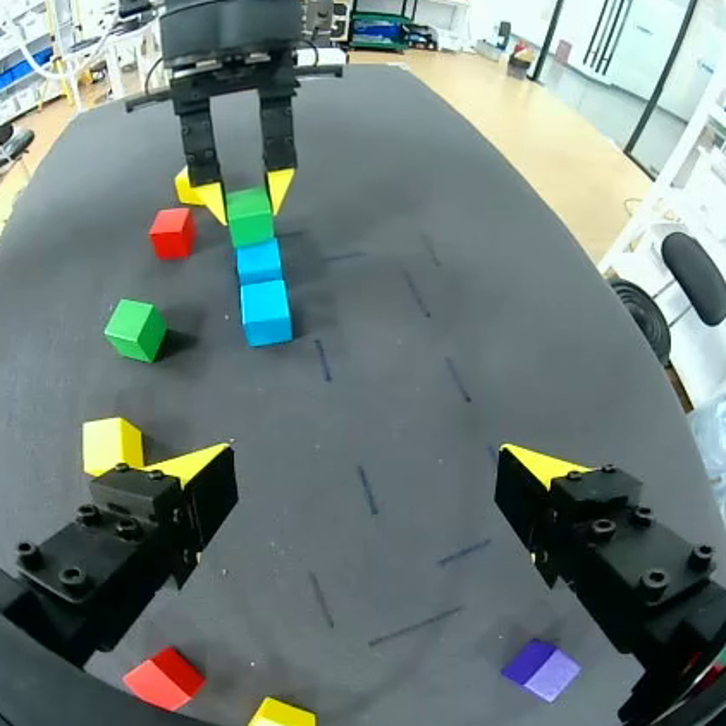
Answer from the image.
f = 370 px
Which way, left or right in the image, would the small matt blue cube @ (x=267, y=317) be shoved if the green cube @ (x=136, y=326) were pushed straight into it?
right
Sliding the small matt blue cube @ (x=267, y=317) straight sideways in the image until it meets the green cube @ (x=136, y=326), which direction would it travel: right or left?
left
